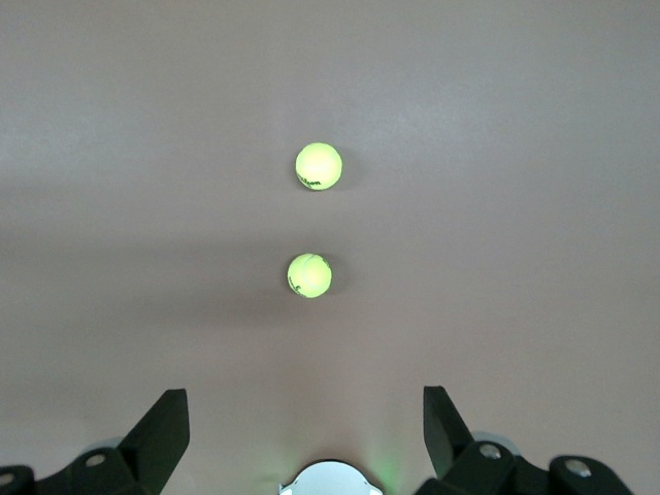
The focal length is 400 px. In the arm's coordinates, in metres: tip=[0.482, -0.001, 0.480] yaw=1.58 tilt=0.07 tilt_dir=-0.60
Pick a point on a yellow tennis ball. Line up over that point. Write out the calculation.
Yellow tennis ball: pixel (320, 160)
Where the gripper would land: (335, 233)
Error right in the image ≈ -0.018 m
Error up in the image ≈ 0.112 m
Image right, in the arm's axes = (cos(yaw), sin(yaw)) = (cos(1.58), sin(1.58)) = (-0.009, 1.000)
Image up, in the arm's axes = (-sin(yaw), cos(yaw)) = (-1.000, -0.009)
Move = error right × image right + error up × image up = -0.018 × (-0.009, 1.000) + 0.112 × (-1.000, -0.009) = (-0.112, -0.019) m
Goal = tip + move = (0.482, -0.001) + (-0.112, -0.019) = (0.370, -0.020) m
Length of the move = √((-0.112)² + (-0.019)²) = 0.114 m
Lined up to begin with (within 0.02 m)? 0.114 ≥ 0.02, so no
